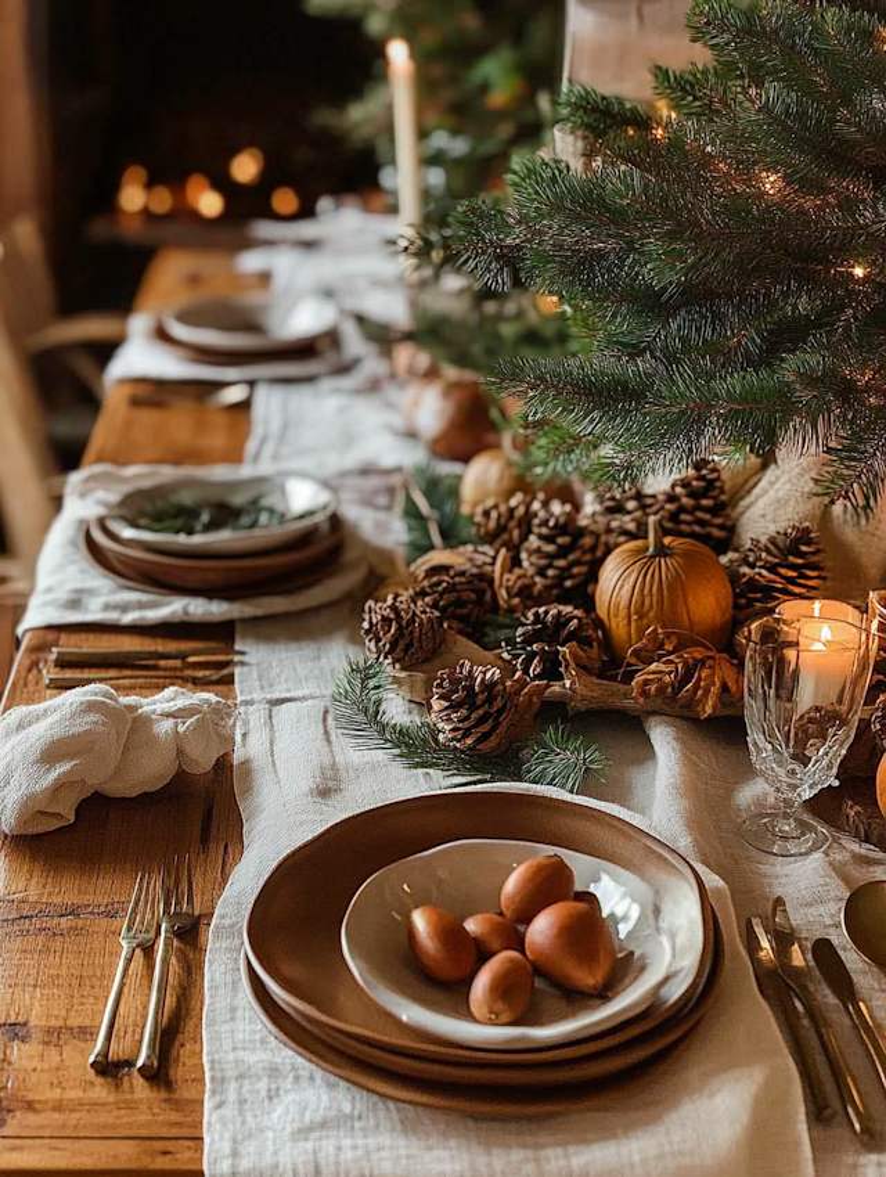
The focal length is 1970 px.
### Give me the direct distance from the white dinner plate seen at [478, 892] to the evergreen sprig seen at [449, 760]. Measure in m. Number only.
0.204

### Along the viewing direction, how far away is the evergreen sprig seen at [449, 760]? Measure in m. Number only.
1.405

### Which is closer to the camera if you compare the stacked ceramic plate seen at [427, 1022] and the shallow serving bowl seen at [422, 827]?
stacked ceramic plate

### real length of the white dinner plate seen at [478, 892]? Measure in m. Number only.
0.196

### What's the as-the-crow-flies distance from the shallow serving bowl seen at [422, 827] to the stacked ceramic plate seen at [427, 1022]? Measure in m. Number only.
0.198

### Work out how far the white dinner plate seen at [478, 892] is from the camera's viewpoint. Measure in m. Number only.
1.212

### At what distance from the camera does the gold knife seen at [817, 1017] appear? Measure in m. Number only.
1.156

